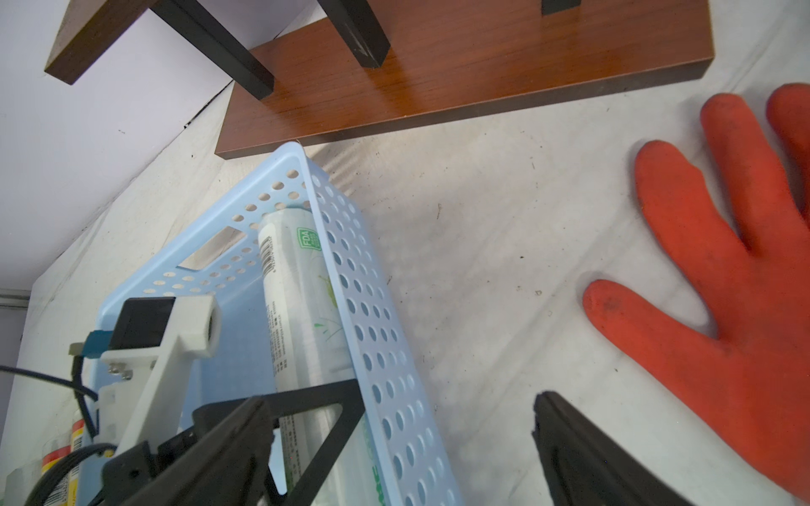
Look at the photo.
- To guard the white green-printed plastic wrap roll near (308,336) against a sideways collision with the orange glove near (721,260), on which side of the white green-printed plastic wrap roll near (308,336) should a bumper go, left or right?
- Right.
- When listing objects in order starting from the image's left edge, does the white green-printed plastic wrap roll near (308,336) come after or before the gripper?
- Before.
